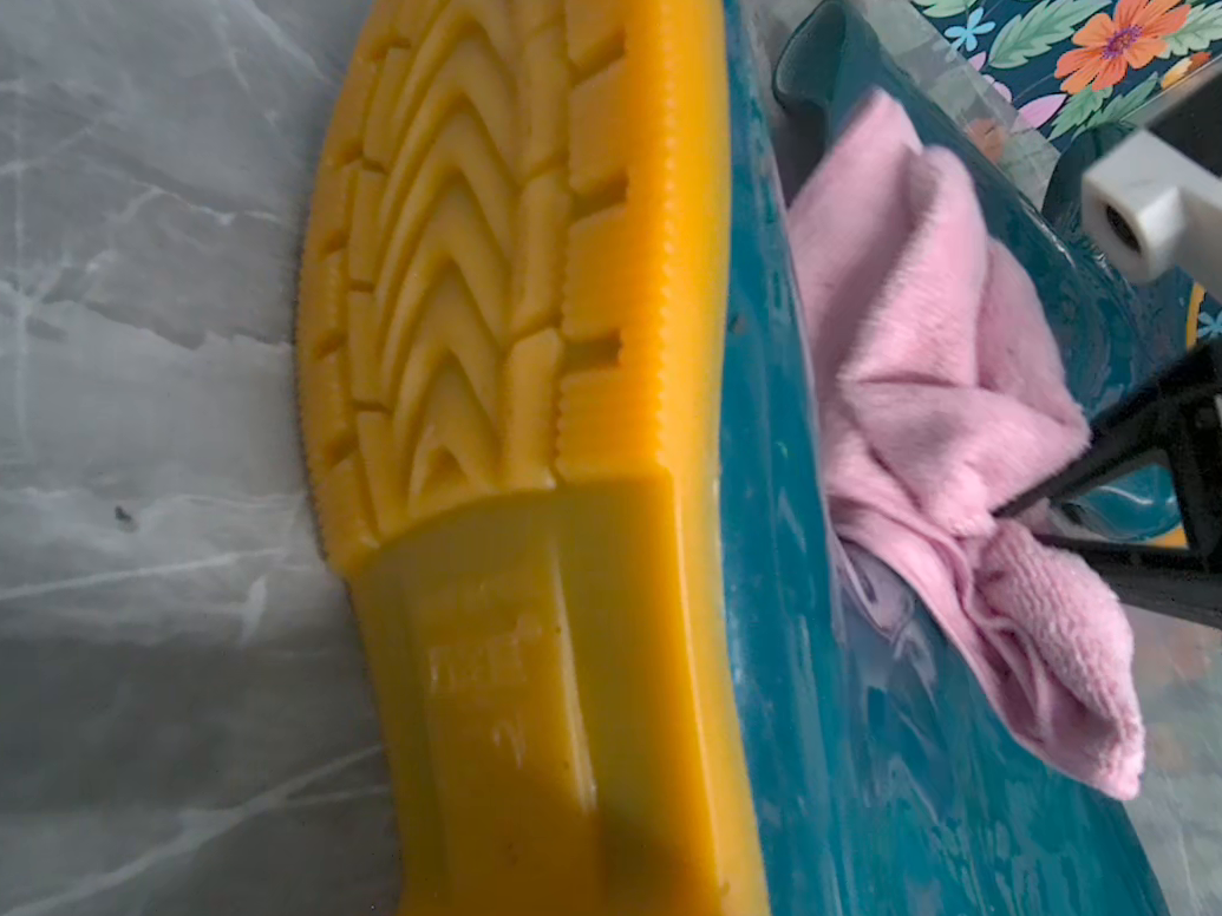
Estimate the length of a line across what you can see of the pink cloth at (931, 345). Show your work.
True span: about 17.1 cm
Opposite edges: (878, 94), (1013, 733)
Span in pixels = sqrt((1013 - 878)^2 + (733 - 94)^2) = 653 px
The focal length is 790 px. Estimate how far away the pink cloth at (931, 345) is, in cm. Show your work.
Distance = focal length * true span / span in pixels = 790 * 17.1 / 653 = 20.7 cm
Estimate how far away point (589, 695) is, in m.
0.090
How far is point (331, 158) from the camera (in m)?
0.128
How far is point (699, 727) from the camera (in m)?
0.087
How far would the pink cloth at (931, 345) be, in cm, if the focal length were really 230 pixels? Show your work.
Distance = focal length * true span / span in pixels = 230 * 17.1 / 653 = 6.0 cm
